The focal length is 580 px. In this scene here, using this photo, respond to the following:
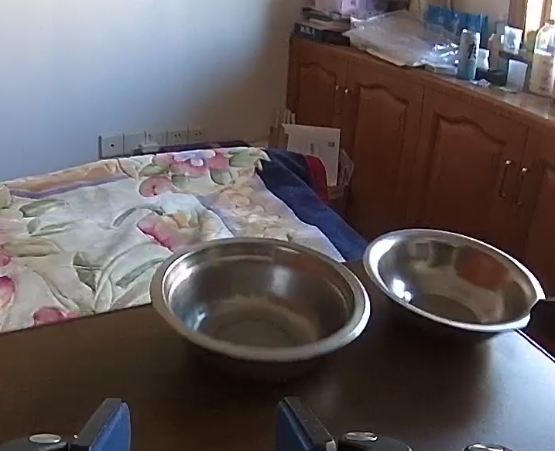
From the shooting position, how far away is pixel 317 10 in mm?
2036

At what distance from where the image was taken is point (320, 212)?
1.196m

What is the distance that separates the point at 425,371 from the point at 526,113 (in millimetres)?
1124

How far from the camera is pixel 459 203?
1522 millimetres

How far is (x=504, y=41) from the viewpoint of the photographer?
161.2 cm

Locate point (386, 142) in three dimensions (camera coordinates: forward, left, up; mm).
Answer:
(1767, -341, 259)

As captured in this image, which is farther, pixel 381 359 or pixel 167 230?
pixel 167 230

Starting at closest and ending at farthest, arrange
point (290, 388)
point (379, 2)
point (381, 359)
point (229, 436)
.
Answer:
1. point (229, 436)
2. point (290, 388)
3. point (381, 359)
4. point (379, 2)

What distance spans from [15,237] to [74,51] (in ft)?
3.388

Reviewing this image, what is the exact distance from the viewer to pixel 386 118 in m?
1.755

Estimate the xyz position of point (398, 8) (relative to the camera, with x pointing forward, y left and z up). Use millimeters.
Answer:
(1993, -456, 798)

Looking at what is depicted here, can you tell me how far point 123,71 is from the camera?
1.899 m

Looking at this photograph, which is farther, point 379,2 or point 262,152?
point 379,2

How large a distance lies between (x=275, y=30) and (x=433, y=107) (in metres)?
0.818

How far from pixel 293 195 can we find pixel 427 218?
57.9 centimetres

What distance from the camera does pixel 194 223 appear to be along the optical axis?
3.547ft

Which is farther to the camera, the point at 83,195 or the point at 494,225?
the point at 494,225

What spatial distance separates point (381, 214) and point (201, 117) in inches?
30.14

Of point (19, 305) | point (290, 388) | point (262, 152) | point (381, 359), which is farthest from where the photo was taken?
point (262, 152)

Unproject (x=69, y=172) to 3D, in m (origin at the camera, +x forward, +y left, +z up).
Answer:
(1.240, 0.465, 0.126)

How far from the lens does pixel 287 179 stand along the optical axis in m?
1.287

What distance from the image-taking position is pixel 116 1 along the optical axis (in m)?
1.786

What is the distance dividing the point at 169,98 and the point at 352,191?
0.724m
